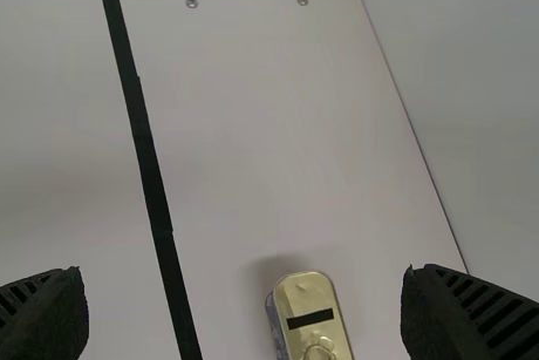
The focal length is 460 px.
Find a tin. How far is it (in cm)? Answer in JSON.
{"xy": [312, 332], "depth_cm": 39.6}
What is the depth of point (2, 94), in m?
0.442
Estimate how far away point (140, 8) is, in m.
0.512
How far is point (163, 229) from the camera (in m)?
0.439
